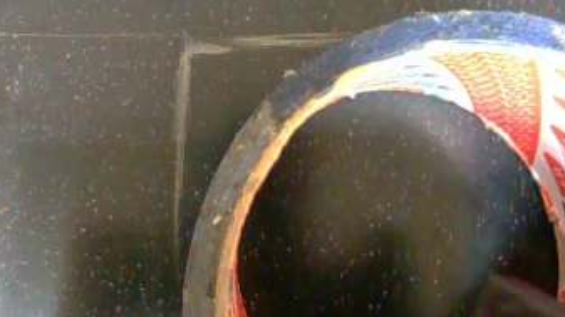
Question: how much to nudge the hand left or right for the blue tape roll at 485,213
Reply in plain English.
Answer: The side-to-side move that centers the gripper on the blue tape roll at 485,213 is 2.3 in to the right.

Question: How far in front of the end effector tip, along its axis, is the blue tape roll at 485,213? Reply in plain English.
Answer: Only counting the approach direction, the blue tape roll at 485,213 is forward of the fingertip plane by 1.2 in.

